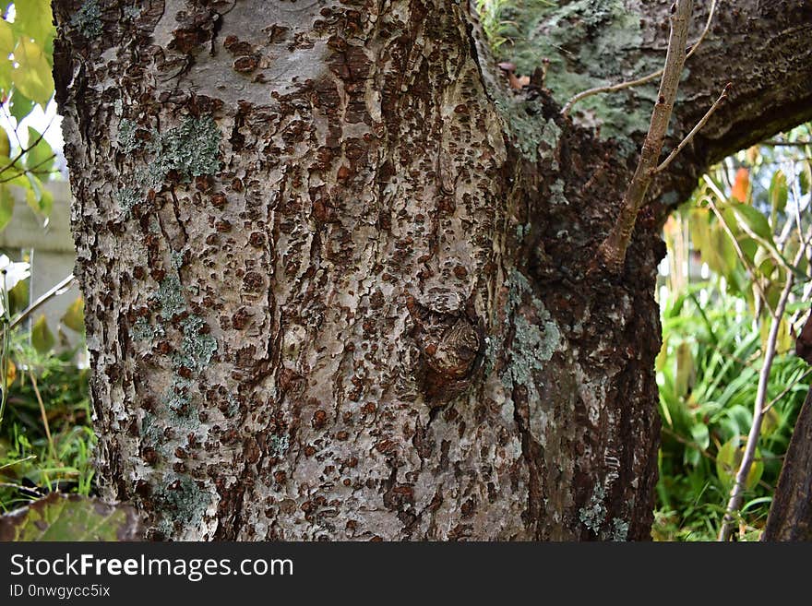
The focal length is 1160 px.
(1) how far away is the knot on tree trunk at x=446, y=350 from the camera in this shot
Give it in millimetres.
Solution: Somewhere near 816 mm.
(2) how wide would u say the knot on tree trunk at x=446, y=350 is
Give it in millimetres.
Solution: Probably around 45 mm.
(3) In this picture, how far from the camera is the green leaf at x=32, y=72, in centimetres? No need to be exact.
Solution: Estimated at 103 cm.
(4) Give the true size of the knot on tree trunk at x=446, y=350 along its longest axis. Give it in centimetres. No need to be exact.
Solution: I make the knot on tree trunk at x=446, y=350 about 7 cm.
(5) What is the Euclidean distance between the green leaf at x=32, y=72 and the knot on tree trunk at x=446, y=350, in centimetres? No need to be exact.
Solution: 48 cm or so.
